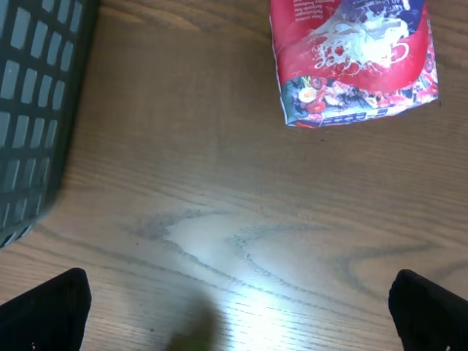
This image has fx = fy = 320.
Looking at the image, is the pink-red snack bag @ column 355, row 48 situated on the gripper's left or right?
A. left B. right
B. right
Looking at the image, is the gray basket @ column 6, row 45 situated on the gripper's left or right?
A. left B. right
A. left
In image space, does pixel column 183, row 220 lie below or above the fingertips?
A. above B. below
A. above
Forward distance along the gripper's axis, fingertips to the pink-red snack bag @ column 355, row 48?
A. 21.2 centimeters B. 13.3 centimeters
A. 21.2 centimeters
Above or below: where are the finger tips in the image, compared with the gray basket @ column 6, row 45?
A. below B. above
A. below
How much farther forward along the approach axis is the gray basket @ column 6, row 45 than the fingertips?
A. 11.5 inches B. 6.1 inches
B. 6.1 inches
